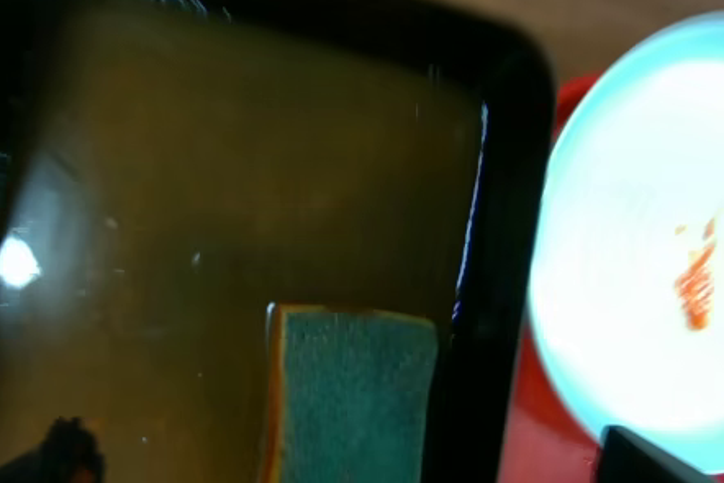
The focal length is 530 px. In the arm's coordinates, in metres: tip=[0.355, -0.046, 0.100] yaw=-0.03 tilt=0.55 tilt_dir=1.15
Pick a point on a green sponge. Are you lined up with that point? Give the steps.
Green sponge: at (352, 367)
Spot straight below the gripper: (287, 381)
Error right in the picture ≈ 0.022 m
Error up in the picture ≈ 0.005 m
Picture right, in the arm's axes = (cos(yaw), sin(yaw)) = (cos(-0.03), sin(-0.03)) = (1.000, -0.030)
Picture up, in the arm's axes = (-sin(yaw), cos(yaw)) = (0.030, 1.000)
Move = error right × picture right + error up × picture up = 0.022 × (1.000, -0.030) + 0.005 × (0.030, 1.000) = (0.022, 0.004) m
Target = tip + move = (0.355, -0.046) + (0.022, 0.004) = (0.377, -0.042) m
Length of the move = √(0.022² + 0.004²) = 0.022 m
Lined up (within 0.02 m)? 0.022 ≥ 0.02, so no
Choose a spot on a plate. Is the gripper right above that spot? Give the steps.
Plate: at (701, 293)
Spot straight below the gripper: (287, 381)
Error right in the picture ≈ 0.185 m
Error up in the picture ≈ 0.032 m
Picture right, in the arm's axes = (cos(yaw), sin(yaw)) = (cos(-0.03), sin(-0.03)) = (1.000, -0.030)
Picture up, in the arm's axes = (-sin(yaw), cos(yaw)) = (0.030, 1.000)
Move = error right × picture right + error up × picture up = 0.185 × (1.000, -0.030) + 0.032 × (0.030, 1.000) = (0.186, 0.026) m
Target = tip + move = (0.355, -0.046) + (0.186, 0.026) = (0.541, -0.020) m
Length of the move = √(0.186² + 0.026²) = 0.188 m
Lined up (within 0.02 m)? 0.188 ≥ 0.02, so no
